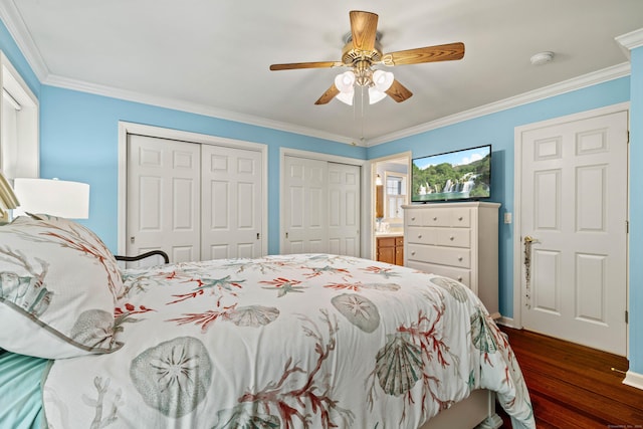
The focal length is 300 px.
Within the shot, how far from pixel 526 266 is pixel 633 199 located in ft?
3.98

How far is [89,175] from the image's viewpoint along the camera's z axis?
287 centimetres

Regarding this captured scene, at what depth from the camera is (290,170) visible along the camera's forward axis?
4.18 metres

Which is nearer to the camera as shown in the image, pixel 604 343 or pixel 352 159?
pixel 604 343

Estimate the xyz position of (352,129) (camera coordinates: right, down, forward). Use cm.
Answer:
(44, -123, 430)

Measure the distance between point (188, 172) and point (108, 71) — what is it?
46.3 inches

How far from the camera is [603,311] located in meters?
2.64

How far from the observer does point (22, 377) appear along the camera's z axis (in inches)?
27.4

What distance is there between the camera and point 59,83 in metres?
2.74

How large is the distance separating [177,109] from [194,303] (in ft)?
9.55

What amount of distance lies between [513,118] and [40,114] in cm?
461

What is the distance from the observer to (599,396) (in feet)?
6.36

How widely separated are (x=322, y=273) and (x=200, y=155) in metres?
2.54

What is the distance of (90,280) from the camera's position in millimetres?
835

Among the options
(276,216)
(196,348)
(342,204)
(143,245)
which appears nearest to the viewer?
(196,348)

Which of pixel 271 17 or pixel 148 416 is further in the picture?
pixel 271 17

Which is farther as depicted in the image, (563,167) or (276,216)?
(276,216)

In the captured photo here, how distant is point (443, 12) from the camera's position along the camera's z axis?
6.11 ft

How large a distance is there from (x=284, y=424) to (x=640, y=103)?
9.65 ft

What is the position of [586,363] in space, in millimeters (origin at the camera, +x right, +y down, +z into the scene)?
(2123, 1192, 2400)

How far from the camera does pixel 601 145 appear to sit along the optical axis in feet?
8.70

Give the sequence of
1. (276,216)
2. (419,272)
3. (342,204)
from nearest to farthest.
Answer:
(419,272) < (276,216) < (342,204)

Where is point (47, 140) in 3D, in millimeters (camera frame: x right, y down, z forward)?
(-2462, -669, 2691)
